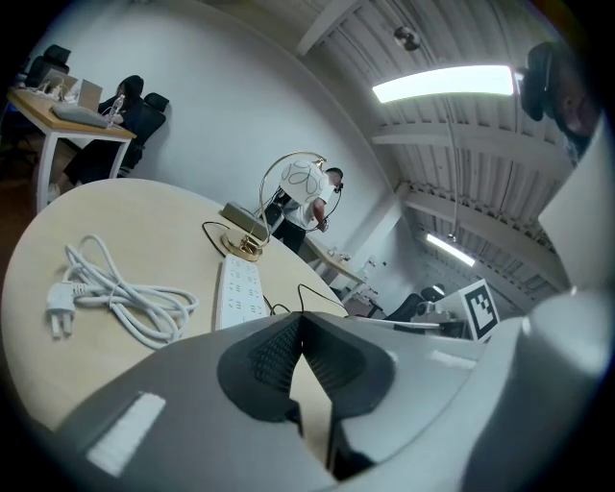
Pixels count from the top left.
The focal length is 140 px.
Q: Need depth of pixel column 401, row 213 from the camera.
A: The camera is 306 cm from pixel column 401, row 213.
Q: Need depth of pixel column 339, row 134 from the camera.
A: The camera is 182 cm from pixel column 339, row 134.
Q: Need depth of pixel column 366, row 243 from the camera.
A: The camera is 291 cm from pixel column 366, row 243.
Q: Need depth of pixel column 404, row 198 from the camera.
A: The camera is 291 cm from pixel column 404, row 198.
